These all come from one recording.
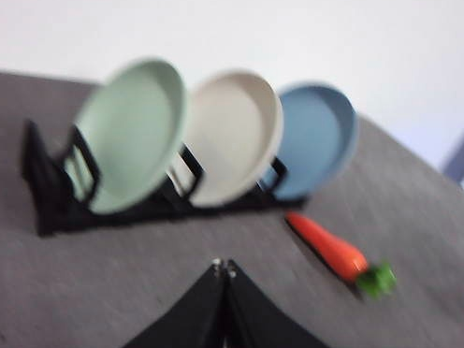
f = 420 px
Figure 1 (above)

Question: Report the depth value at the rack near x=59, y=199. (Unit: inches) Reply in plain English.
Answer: 19.1 inches or so.

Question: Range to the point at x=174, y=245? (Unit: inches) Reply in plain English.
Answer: Somewhere near 20.5 inches.

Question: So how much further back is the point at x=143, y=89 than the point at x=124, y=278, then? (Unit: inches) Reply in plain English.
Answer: 3.4 inches more distance.

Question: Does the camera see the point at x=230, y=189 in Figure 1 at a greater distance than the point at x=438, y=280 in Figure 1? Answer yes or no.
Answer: No.

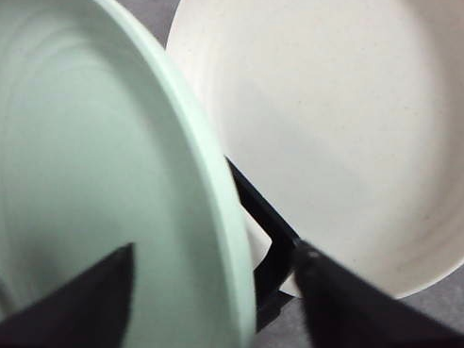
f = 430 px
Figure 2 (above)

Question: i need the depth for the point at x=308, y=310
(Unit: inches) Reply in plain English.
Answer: 4.7 inches, roughly.

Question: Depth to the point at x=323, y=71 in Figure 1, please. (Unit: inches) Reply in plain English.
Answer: Its depth is about 42.8 inches.

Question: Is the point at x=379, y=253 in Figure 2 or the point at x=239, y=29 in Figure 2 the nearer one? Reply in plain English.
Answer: The point at x=379, y=253 in Figure 2 is closer to the camera.

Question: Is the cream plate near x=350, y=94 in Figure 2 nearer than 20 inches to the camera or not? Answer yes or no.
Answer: Yes.

